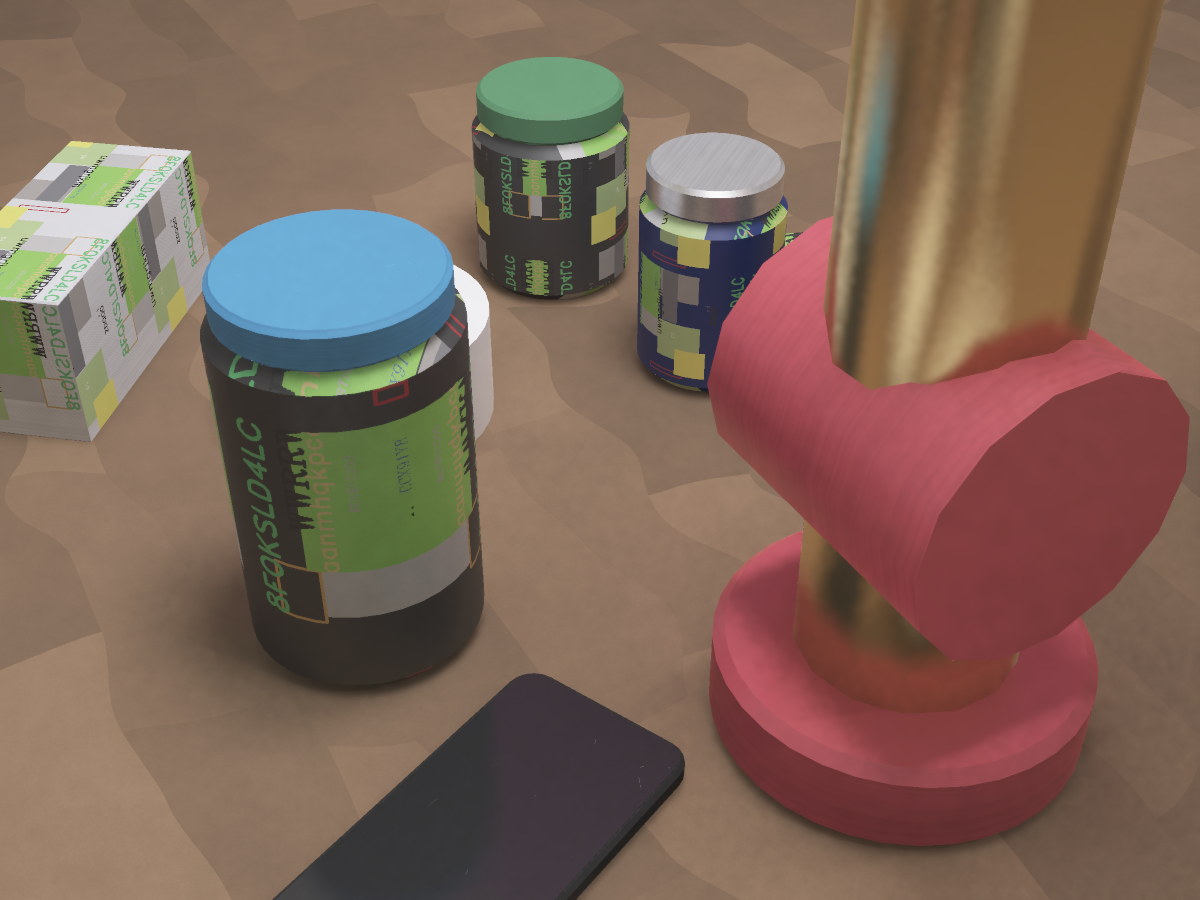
- I'd like the distance from the camera to the spot at pixel [745, 551]. Roughly is fine. Tell me briefly.
- I'd estimate 602 mm.
- Estimate depth: the jar near [551, 177]. Roughly is fine. Tell me briefly.
- The camera is 704 mm from the jar near [551, 177].
- What's the distance from my viewpoint to the box near [93, 282]? Roughly is fine. Tell me briefly.
- 644 mm.
- distance camera the spot at pixel [323, 172]
Roughly is fine. Tell me briefly.
- I'd say 857 mm.
- What distance separates the spot at pixel [612, 177] from the box near [93, 282]? Roughly is fine. Tell me briefly.
- The distance is about 235 mm.
- depth of the spot at pixel [289, 880]
Roughly is fine. Tell me briefly.
- Around 479 mm.
- Is it the case that the spot at pixel [612, 177] lies farther from the camera than the spot at pixel [434, 262]?
- yes
- I want the one farther from the camera, the spot at pixel [162, 712] or the spot at pixel [302, 338]. Tell me briefly.
- The more distant is the spot at pixel [162, 712].
